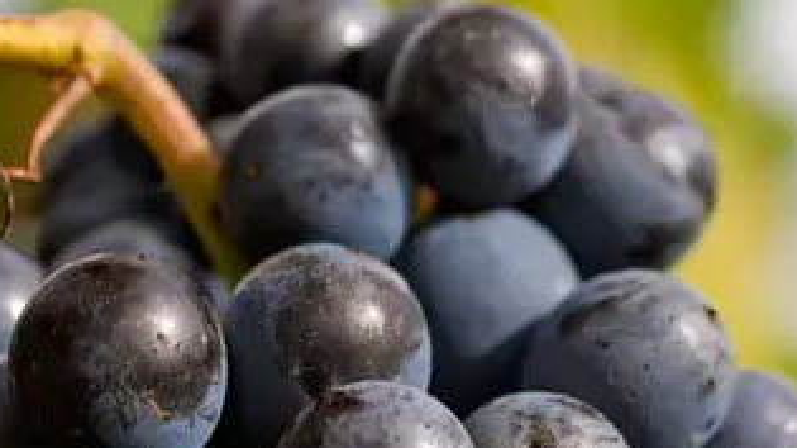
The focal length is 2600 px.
Where along the depth axis is the dark purple grape near 317,337, counting from the camera? A rough figure will do. Use a full sentence.
The picture puts the dark purple grape near 317,337 at a depth of 173mm.
How big is the dark purple grape near 317,337 along its longest side? A rough figure will do. Use a full sentence.
The longest measurement of the dark purple grape near 317,337 is around 14mm.
